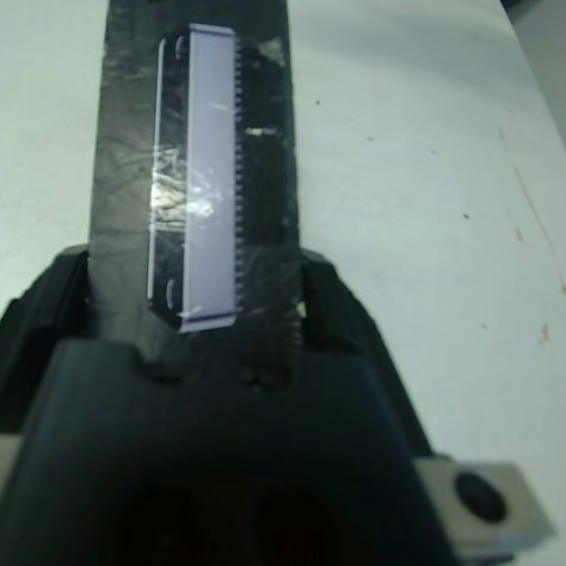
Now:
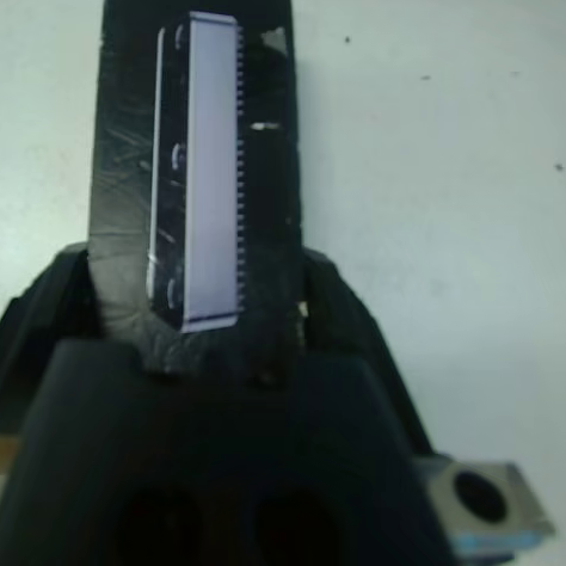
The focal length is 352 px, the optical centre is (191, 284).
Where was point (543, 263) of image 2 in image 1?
[438, 276]
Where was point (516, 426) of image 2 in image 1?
[421, 394]
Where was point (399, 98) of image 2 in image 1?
[337, 148]
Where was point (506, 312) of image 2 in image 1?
[410, 302]
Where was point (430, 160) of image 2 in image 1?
[356, 189]
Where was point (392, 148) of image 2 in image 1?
[330, 175]
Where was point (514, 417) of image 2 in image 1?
[419, 385]
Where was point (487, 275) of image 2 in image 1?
[395, 272]
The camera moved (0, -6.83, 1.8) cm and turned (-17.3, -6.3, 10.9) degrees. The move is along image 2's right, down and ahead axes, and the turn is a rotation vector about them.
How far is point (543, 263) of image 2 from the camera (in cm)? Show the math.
Match in image 1: (438, 276)
Lens distortion: too large to triangulate
Estimated depth ≈ 12.7 cm
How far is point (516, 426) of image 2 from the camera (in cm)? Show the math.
Match in image 1: (421, 394)
Lens distortion: too large to triangulate
Estimated depth ≈ 12.2 cm
